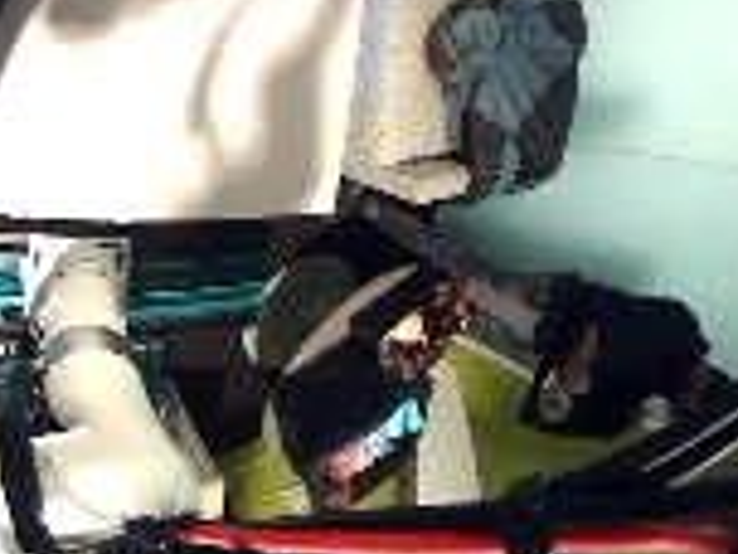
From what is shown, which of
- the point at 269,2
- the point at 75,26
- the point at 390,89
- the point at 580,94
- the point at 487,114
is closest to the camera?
the point at 75,26

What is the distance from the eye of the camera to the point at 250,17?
35.0cm

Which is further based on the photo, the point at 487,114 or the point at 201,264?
the point at 487,114

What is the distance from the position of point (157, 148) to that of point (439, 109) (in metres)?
1.074

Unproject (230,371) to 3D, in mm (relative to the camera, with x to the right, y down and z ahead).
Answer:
(-586, 467, 1708)

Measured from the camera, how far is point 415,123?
1143 mm

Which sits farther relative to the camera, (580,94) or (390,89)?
(580,94)

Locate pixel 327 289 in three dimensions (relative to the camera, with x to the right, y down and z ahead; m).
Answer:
(-0.188, 0.058, 1.810)

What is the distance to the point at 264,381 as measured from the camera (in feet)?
6.155

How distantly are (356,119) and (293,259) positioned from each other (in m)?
0.713

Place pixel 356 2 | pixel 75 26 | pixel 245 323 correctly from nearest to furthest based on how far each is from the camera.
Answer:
pixel 75 26 < pixel 356 2 < pixel 245 323

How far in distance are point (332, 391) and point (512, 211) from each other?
4.922 ft

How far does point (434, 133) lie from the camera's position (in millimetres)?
1241

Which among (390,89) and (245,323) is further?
(390,89)

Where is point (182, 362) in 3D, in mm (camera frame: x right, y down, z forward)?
(-718, 406, 1485)

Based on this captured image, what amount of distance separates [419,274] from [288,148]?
96.3 cm

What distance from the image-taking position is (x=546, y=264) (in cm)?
209.1

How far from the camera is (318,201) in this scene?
576mm

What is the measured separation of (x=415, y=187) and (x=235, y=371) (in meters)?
1.209

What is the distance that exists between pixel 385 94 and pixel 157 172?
81.1cm

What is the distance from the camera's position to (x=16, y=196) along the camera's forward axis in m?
0.281

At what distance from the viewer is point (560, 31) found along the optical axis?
1051 mm

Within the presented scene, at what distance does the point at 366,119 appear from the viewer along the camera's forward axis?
3.569 feet
